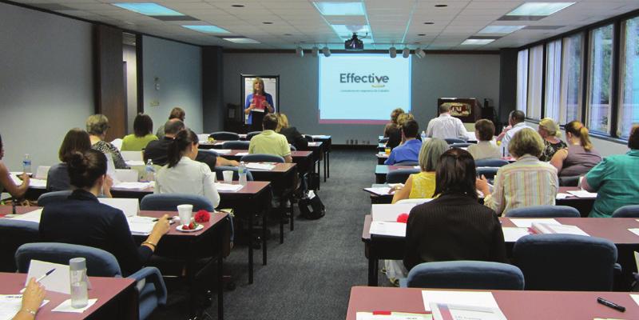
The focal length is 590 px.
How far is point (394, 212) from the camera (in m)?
3.719
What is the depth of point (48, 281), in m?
2.311
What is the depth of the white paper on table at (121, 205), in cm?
370.1
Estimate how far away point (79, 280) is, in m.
2.209
